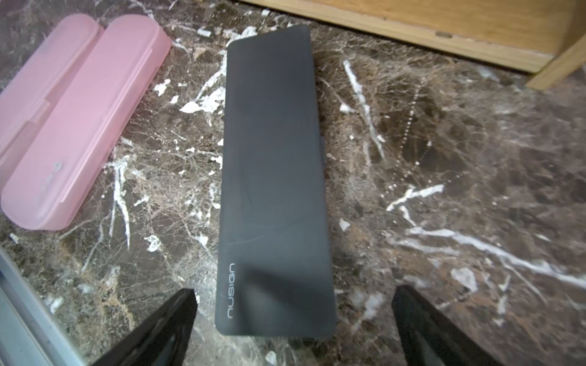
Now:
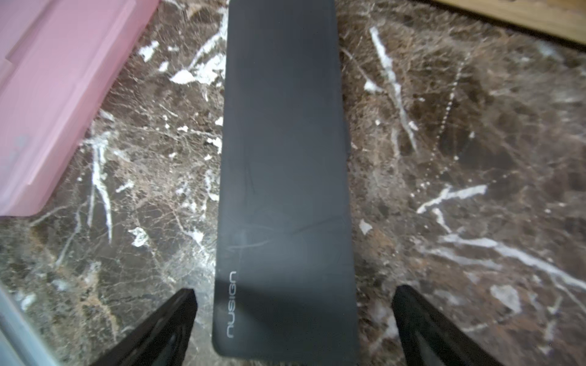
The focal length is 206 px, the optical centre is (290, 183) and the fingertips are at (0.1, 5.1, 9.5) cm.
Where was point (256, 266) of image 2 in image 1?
[251, 257]
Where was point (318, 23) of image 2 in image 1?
[298, 61]
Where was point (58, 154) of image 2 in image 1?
[86, 176]
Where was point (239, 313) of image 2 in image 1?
[237, 298]
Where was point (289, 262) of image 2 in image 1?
[277, 254]
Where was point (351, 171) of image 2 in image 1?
[331, 178]
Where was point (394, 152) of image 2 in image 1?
[366, 161]
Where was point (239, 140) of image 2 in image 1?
[236, 157]
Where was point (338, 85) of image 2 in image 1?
[315, 111]
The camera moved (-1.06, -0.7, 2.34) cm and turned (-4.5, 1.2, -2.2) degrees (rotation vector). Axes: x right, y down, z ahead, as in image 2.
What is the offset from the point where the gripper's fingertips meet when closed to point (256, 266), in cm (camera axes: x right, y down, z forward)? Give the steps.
Same point in image 1: (251, 257)
Lens distortion: small
Without the rotation = (251, 257) rotated by (4.5, -1.2, 2.2) degrees = (245, 238)
Disparity in y = 238 − 266 = -28 px
Pixels from centre = 238 − 183 = 55 px
Depth = (focal length × move down − pixels from centre × move ahead) / disparity = (206 × (-0.7) − 55 × 2.34) / (-28) = (-144.2 − 128.7) / (-28) = -272.9 / (-28) = 9.7 cm
Right of the camera ≈ -1.6 cm
Down from the camera ≈ 3.7 cm
From the fingertips = (right, down, depth) − fingertips = (-1.6, 3.7, 9.7) − (0.1, 5.1, 9.5) = (-1.7, -1.4, 0.2) cm
Is that point where the fingertips would close? maybe
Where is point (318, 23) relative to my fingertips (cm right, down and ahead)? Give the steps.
Same point in image 1: (298, 61)
Lens distortion: small
Without the rotation = (298, 61) rotated by (4.5, -1.2, 2.2) degrees = (299, 38)
Disparity in x = 299 − 318 = -19 px
Pixels from centre = 299 − 290 = 9 px
Depth = (focal length × move right − pixels from centre × move ahead) / disparity = (206 × (-1.06) − 9 × 2.34) / (-19) = (-218.36 − 21.06) / (-19) = -239.42 / (-19) = 12.6 cm
Right of the camera ≈ 1.7 cm
Down from the camera ≈ -9.2 cm
From the fingertips = (right, down, depth) − fingertips = (1.7, -9.2, 12.6) − (0.1, 5.1, 9.5) = (1.6, -14.3, 3.1) cm
Is that point where the fingertips would close? no
